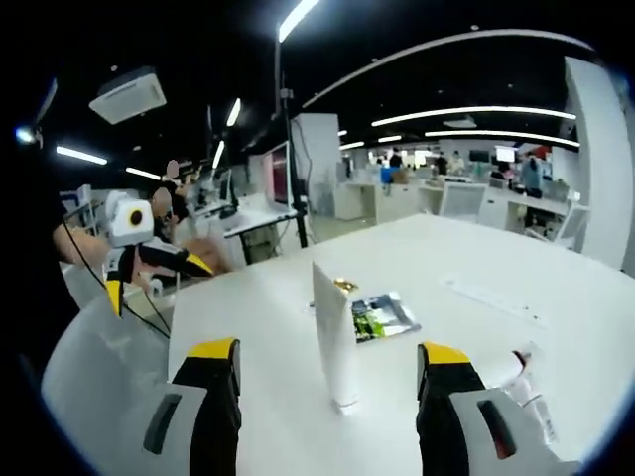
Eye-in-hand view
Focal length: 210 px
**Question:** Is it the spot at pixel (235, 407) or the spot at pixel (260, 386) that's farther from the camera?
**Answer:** The spot at pixel (260, 386)

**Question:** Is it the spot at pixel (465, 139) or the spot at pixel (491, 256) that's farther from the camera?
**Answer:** The spot at pixel (465, 139)

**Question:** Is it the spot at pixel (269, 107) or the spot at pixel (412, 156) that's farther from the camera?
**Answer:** The spot at pixel (412, 156)

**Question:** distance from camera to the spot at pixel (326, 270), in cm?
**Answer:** 57.0cm

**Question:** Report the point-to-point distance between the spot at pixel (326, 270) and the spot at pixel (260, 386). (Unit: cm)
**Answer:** 37.0cm

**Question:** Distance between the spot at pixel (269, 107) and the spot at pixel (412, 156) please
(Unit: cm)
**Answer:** 566.2cm

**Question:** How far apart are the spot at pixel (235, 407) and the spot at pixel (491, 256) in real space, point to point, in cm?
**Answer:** 69.9cm

